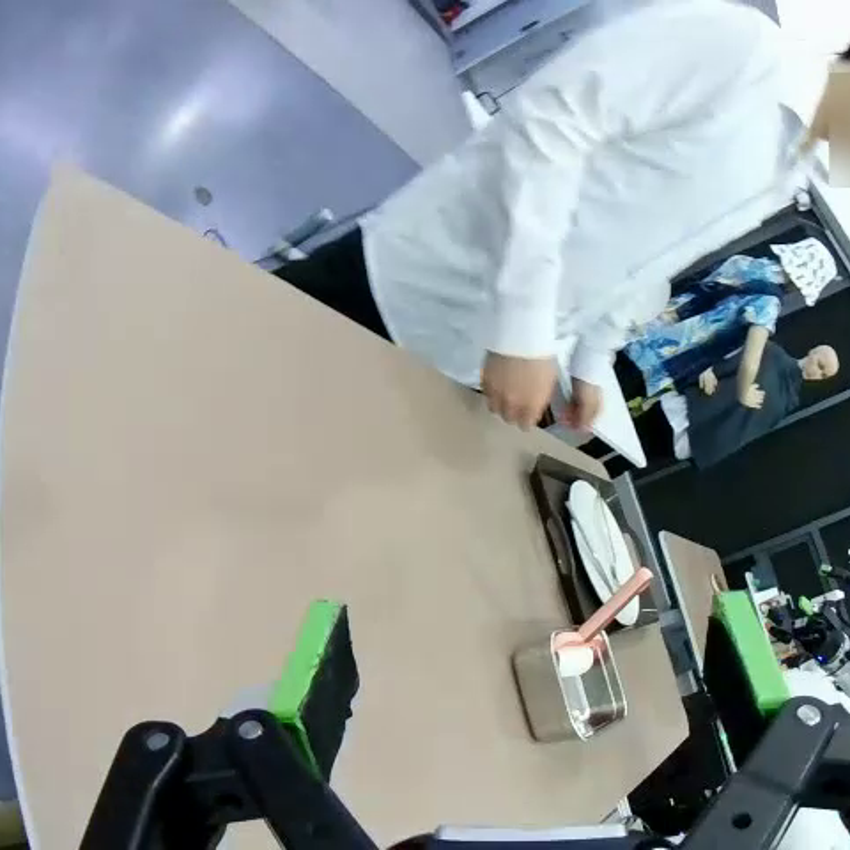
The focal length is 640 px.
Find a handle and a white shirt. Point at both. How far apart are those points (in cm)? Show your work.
Handle: pixel (641, 576), depth ≈ 70.4 cm
White shirt: pixel (634, 154), depth ≈ 71.9 cm
Gap across the image ≈ 49.7 cm
Depth gap = 71.9 − 70.4 = 1.5 cm
Distance = √(gap across the image² + depth gap²) = √(49.7² + 1.5²) = 49.7 cm
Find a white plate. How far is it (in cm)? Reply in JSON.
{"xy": [599, 539], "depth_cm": 105.2}
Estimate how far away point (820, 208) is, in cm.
314.5
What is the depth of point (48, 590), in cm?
26.4
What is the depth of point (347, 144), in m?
2.90
